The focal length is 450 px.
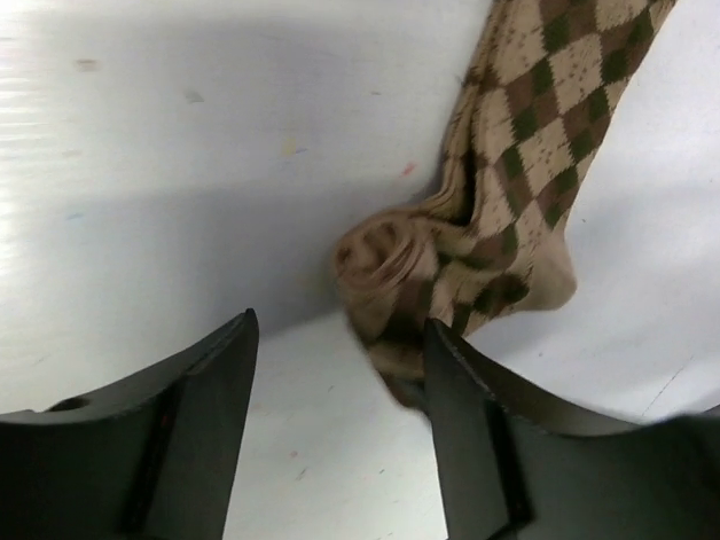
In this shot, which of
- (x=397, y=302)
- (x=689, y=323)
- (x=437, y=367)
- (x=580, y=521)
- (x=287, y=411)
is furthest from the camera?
(x=689, y=323)

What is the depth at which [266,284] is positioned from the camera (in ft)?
0.528

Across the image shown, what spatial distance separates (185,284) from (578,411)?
12.0cm

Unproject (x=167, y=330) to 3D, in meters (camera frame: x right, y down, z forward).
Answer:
(-0.065, 0.021, 0.151)

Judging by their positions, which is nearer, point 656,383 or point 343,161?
point 343,161

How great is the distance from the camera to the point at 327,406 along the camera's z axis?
19.8cm

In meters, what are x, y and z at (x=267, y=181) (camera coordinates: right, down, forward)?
(-0.030, -0.029, 0.146)

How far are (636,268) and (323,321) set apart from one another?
200mm

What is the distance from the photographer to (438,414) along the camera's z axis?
12.3cm

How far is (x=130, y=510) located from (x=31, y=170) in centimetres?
9.5

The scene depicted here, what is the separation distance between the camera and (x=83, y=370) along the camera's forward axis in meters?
0.144

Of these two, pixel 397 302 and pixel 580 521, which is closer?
pixel 580 521

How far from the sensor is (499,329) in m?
0.231

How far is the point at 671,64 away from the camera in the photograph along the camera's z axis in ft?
0.682

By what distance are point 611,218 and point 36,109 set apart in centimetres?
24.7

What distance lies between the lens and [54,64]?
0.361 ft

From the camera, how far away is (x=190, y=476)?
0.294ft

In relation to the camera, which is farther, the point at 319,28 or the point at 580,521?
the point at 319,28

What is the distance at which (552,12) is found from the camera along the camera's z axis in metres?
0.160

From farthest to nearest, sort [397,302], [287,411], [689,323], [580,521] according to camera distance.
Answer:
[689,323], [287,411], [397,302], [580,521]

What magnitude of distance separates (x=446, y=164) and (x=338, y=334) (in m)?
0.080

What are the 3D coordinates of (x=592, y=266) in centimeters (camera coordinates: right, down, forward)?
(12.7, -0.2, 24.4)

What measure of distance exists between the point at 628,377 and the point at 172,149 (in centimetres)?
33.1
